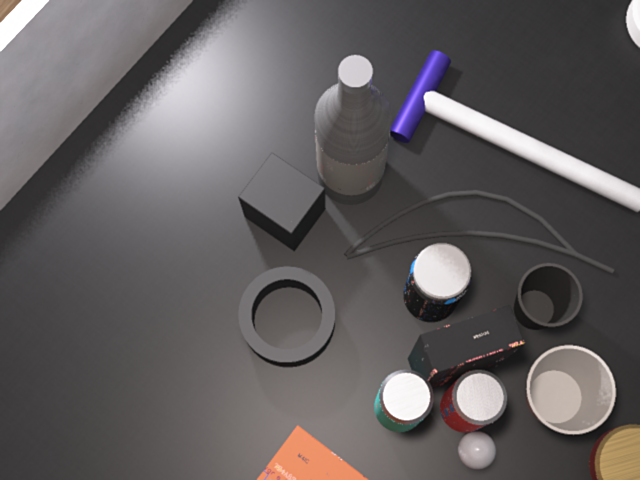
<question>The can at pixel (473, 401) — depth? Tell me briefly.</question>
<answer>Its depth is about 102.8 centimetres.</answer>
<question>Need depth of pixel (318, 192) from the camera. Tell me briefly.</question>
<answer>Looks like 113.1 centimetres.</answer>
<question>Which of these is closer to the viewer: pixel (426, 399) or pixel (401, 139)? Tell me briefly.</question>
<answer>Going with pixel (426, 399).</answer>
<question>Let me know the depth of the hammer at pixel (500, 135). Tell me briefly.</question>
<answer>I'd estimate 120.7 centimetres.</answer>
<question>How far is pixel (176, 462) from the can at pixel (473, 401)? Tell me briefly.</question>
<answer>My estimate is 33.8 centimetres.</answer>
